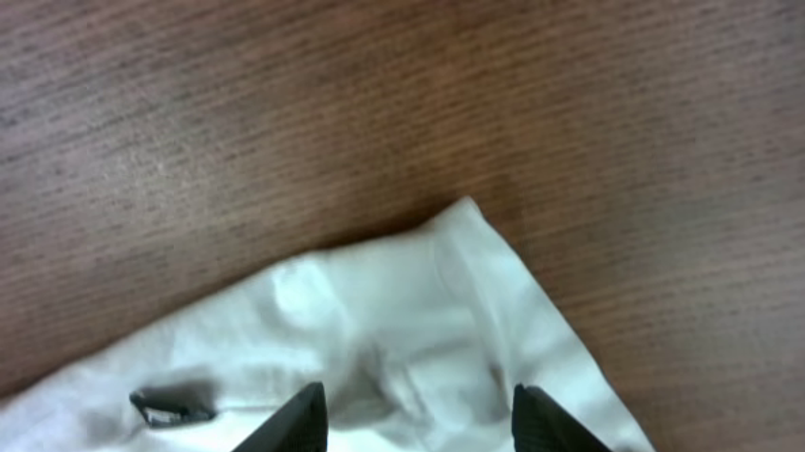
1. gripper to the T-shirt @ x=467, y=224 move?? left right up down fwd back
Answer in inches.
To get to the T-shirt @ x=467, y=224: 0.3 inches to the right, 1.3 inches up and 0.8 inches forward.
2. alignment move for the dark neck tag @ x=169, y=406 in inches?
The move is 2.8 inches to the left and 0.7 inches down.
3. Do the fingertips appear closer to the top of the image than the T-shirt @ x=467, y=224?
No.
